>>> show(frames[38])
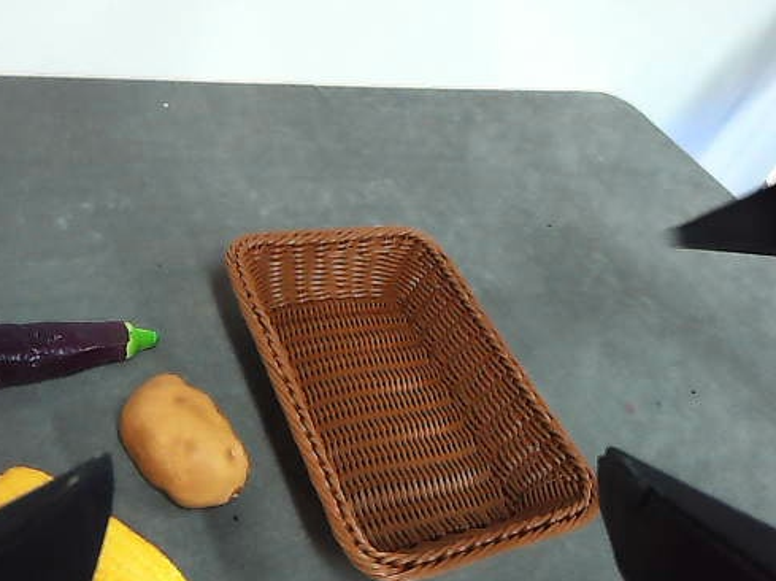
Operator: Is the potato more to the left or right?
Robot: left
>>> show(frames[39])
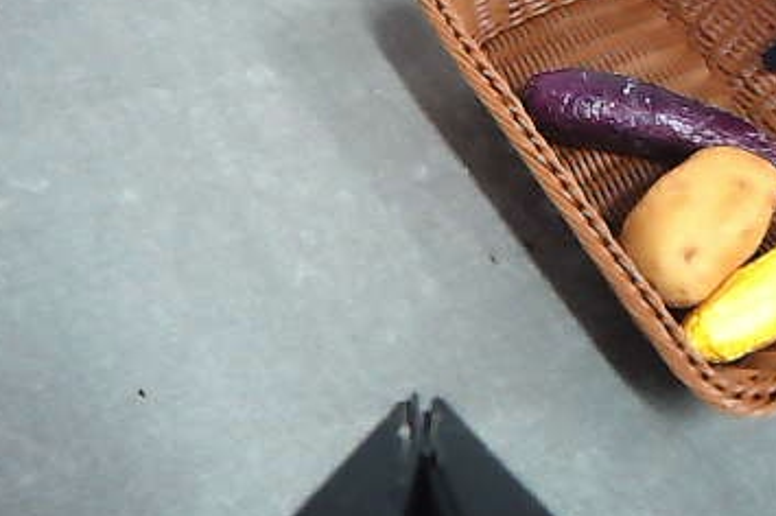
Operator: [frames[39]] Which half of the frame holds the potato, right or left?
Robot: right
